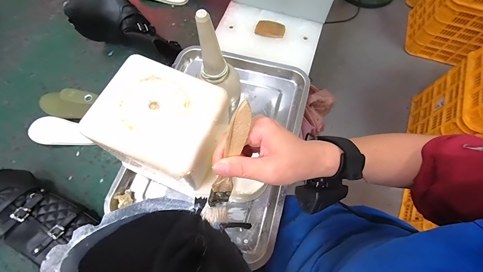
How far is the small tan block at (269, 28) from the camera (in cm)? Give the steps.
Edge pixels: (255, 26), (284, 32)
Real span parallel to the image plane ≈ 7.2 cm
Span in pixels = √((284 - 255)² + (32 - 26)²) = 30 px
Focal length ≈ 230 px
Distance = focal length · real span / span in pixels = 230 · 7.2 / 30 = 55.2 cm
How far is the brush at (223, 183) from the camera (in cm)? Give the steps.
Edge pixels: (243, 100), (211, 224)
Real span parallel to the image plane ≈ 12.4 cm
Span in pixels = √((243 - 211)² + (224 - 100)²) = 128 px
Distance = focal length · real span / span in pixels = 230 · 12.4 / 128 = 22.3 cm
